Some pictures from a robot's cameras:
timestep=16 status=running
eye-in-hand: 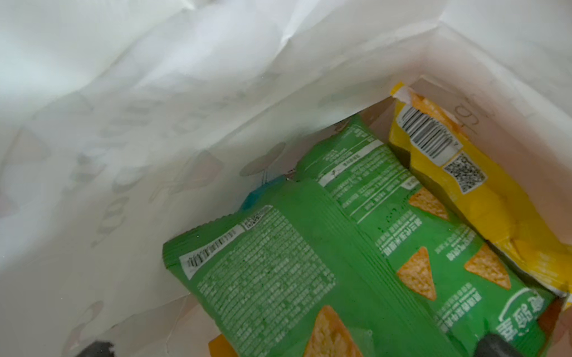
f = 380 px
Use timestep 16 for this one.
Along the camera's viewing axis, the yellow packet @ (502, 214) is one hundred sixty-five millimetres out.
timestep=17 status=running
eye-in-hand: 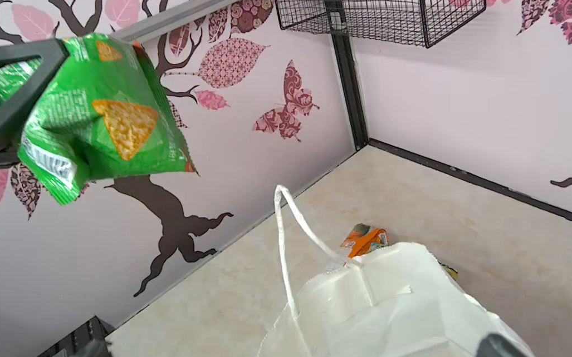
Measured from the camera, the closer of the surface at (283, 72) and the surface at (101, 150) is the surface at (101, 150).
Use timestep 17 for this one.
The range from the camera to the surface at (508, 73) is six hundred twenty-seven millimetres.
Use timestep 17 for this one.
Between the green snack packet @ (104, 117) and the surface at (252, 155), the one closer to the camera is the green snack packet @ (104, 117).
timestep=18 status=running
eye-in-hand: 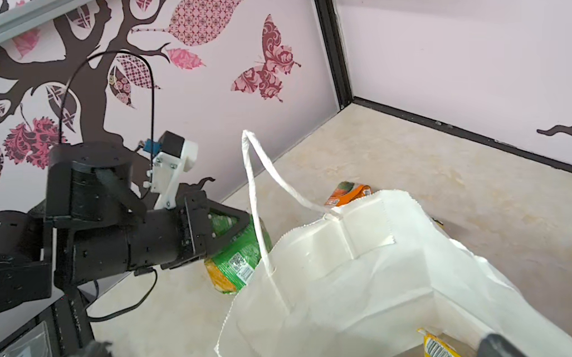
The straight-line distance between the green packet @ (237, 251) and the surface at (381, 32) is five hundred sixty-two millimetres.
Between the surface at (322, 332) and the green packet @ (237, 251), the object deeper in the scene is the green packet @ (237, 251).
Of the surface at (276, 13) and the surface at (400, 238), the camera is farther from the surface at (276, 13).
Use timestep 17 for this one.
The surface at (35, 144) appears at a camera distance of two hundred twenty-seven millimetres.
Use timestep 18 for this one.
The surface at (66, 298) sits seven hundred thirty-three millimetres from the camera.
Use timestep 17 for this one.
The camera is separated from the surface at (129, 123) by two hundred forty-three millimetres.
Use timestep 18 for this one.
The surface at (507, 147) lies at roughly six hundred eighty-seven millimetres from the camera.
